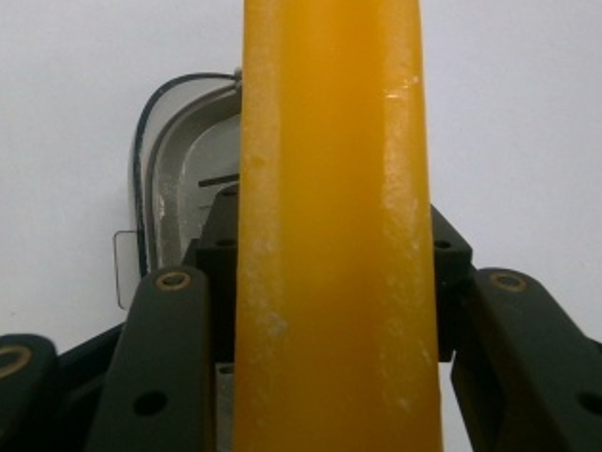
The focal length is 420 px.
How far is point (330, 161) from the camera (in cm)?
7.5
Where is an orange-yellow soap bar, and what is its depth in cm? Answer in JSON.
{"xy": [338, 395], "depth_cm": 6.9}
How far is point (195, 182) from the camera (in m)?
0.148
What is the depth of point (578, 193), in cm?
19.8
